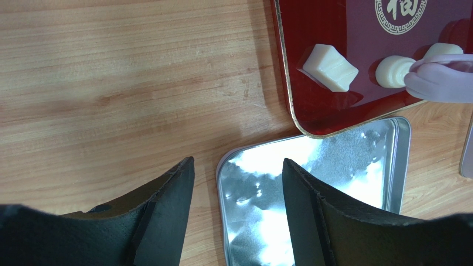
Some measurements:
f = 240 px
Is a rightward sweep from the image centre the one that risks meeting the pale rectangular metal tin near (357, 159)?
yes
Does moving the red tray near (353, 25) to the image centre require decreasing its x-coordinate?
yes
Which side of the photo is the red tray near (353, 25) on, right or left?
right
